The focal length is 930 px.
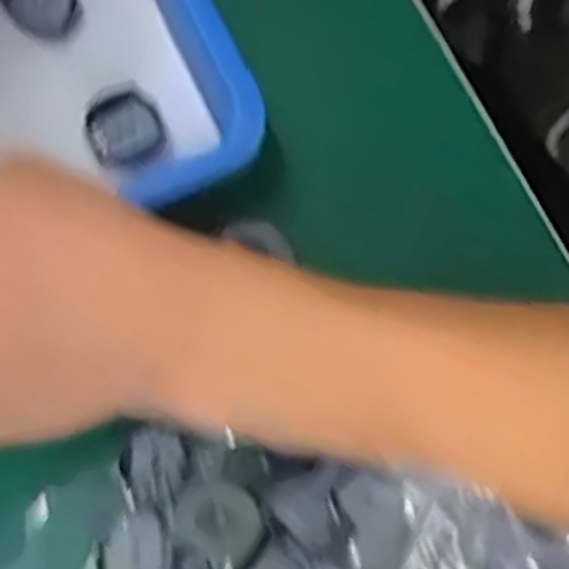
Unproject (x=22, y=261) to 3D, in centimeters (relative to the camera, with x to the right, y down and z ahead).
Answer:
(-7.6, -0.7, 27.0)

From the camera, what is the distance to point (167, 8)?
35.1 centimetres

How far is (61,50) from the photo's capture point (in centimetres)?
34.9

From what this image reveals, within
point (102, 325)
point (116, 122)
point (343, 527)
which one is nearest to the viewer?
point (102, 325)

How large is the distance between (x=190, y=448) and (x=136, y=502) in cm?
2.5

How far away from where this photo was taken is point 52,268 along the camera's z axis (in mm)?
268

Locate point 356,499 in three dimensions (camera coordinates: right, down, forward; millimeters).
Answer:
(22, 67, 285)

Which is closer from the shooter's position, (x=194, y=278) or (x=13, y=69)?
(x=194, y=278)

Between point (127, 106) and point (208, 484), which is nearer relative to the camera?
point (208, 484)

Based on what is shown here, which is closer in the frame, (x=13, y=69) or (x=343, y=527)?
(x=343, y=527)

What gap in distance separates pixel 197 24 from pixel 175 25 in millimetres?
15

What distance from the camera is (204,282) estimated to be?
26.9cm

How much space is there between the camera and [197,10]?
0.336 meters

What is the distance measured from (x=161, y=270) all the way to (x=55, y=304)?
0.103 feet

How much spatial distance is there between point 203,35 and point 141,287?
11.5 cm

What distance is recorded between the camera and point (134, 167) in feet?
1.106

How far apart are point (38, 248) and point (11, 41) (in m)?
0.128

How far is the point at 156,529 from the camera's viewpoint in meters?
0.300

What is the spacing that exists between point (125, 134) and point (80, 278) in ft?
0.293

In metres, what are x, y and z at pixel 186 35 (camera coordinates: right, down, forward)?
(-0.036, -0.091, 0.344)

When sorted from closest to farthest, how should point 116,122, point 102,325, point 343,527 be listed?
point 102,325
point 343,527
point 116,122

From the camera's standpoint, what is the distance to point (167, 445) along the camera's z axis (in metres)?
0.306

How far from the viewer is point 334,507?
28.9cm
